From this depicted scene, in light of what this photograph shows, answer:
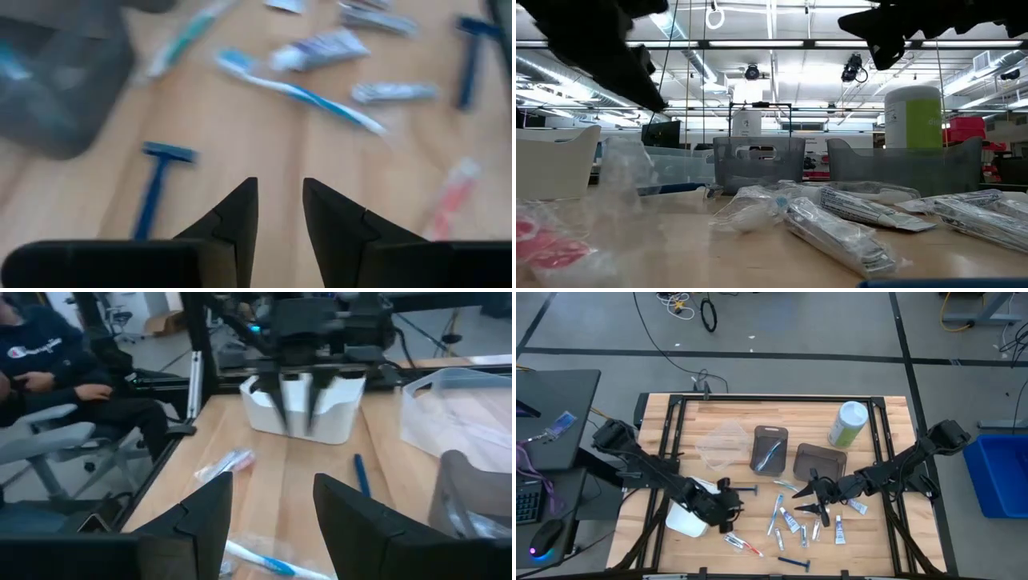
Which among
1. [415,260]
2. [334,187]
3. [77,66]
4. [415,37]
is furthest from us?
[415,37]

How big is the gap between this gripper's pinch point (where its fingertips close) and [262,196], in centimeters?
9.0

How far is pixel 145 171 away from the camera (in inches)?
7.88

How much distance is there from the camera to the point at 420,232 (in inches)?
7.61

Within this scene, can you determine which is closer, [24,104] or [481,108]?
[24,104]

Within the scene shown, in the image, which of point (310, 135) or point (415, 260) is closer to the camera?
point (415, 260)

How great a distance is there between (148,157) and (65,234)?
7.5 centimetres

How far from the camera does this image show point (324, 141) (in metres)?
0.22

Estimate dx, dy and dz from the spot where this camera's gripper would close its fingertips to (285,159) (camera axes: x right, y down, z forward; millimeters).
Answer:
(12, -8, 102)

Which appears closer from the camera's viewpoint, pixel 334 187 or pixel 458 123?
pixel 334 187

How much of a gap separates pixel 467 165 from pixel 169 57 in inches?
10.96

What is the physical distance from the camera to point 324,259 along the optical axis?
0.08 m

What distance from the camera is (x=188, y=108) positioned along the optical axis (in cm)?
22.5

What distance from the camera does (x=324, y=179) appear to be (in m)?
0.21

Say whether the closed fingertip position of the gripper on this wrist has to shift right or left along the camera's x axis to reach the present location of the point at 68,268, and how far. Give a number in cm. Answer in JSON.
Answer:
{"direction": "left", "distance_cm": 3.6}

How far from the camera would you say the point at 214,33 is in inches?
10.33

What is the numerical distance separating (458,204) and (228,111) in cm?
20.2

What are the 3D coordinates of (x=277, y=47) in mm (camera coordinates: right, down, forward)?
(20, -99, 259)

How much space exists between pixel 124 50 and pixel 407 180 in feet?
0.84

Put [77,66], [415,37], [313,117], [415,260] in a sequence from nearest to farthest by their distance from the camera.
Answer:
[415,260] < [77,66] < [313,117] < [415,37]

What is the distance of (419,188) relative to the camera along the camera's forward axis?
0.21 m

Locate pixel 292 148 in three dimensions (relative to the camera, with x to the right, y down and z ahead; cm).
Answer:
(2.8, 0.1, 21.5)

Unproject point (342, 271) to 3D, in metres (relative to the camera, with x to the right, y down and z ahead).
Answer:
(0.022, 0.033, 0.068)

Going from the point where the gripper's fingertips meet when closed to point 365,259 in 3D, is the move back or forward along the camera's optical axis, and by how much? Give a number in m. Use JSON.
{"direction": "back", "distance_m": 0.054}

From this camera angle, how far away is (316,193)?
0.286 ft

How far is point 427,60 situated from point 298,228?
219 mm

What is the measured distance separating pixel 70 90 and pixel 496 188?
1.078 ft
